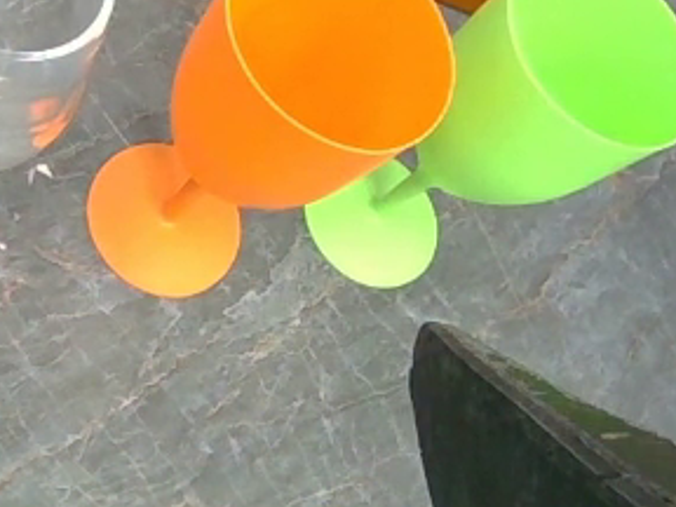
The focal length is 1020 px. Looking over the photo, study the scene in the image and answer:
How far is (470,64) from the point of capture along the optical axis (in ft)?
1.270

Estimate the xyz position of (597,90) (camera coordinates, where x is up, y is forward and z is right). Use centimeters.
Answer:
(6.5, 42.8, 10.0)

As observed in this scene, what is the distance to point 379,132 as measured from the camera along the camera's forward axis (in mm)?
355

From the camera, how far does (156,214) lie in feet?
1.500

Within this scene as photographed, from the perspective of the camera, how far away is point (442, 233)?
53.9 cm

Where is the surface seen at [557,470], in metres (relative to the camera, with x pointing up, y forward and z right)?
(-0.021, 0.107, 0.021)

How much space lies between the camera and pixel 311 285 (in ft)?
1.604

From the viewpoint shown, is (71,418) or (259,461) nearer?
(71,418)

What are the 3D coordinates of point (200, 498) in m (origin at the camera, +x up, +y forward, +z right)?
(-0.103, 0.427, -0.059)

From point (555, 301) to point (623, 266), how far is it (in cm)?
5.6

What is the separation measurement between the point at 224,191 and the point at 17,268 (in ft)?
0.368

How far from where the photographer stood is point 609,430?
110 mm

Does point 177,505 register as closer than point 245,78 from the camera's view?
No

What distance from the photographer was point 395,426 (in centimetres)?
48.6

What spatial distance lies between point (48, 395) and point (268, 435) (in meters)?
0.101

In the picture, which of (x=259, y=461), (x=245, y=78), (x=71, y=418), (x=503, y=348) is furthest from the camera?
(x=503, y=348)

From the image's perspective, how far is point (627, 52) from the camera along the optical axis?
418 mm

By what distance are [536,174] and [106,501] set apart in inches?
8.28

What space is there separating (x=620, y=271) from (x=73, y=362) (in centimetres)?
31.4

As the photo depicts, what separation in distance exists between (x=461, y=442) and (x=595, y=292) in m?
0.458

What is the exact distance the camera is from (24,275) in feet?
1.376

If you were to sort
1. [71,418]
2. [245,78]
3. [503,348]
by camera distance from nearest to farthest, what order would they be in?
[245,78] < [71,418] < [503,348]
